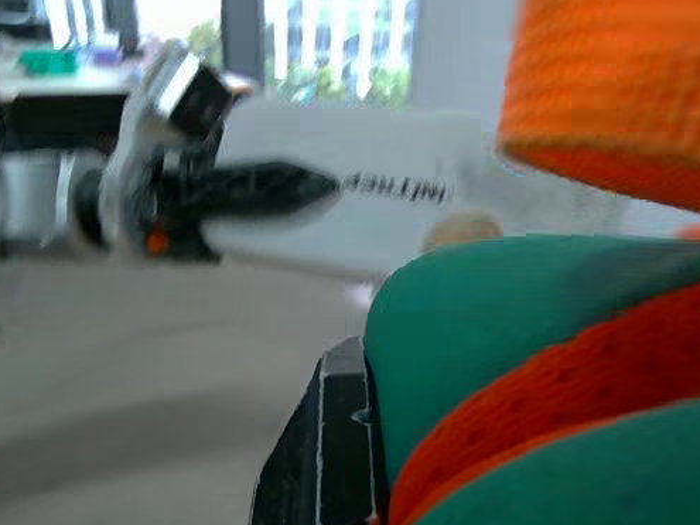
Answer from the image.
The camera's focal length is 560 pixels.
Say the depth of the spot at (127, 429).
roughly 14.5 inches
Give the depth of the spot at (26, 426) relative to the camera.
roughly 14.3 inches
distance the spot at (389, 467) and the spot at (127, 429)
roughly 13.9 inches
